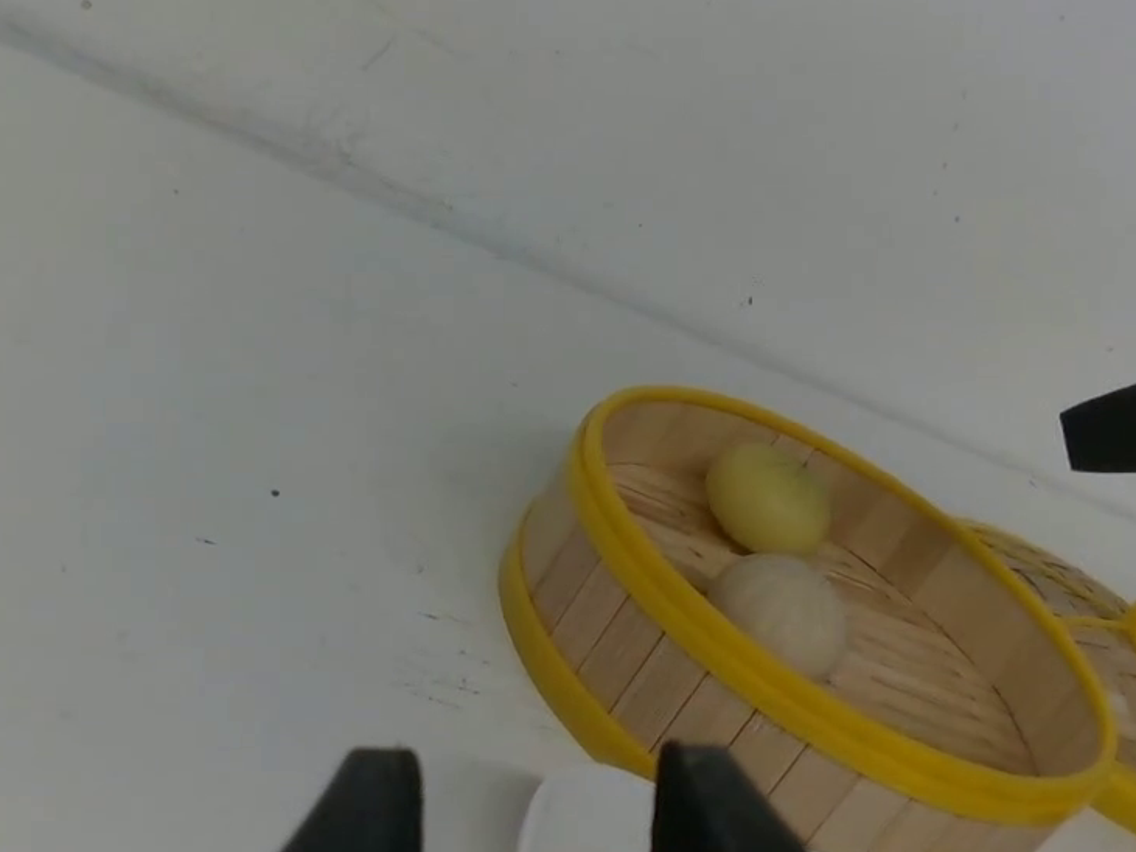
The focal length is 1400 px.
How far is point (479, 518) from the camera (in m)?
0.557
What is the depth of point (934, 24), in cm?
78.4
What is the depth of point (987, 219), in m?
0.852
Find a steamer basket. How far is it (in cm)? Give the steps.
Position in the image: (923, 757)
Edge pixels: (532, 505), (1092, 797)
Size in pixels = √((1092 - 532)² + (797 - 505)²) = 632 px
Actual size ≈ 21.2 cm
Depth = focal length · actual size / size in pixels = 1400 · 21.2 / 632 = 47.0 cm
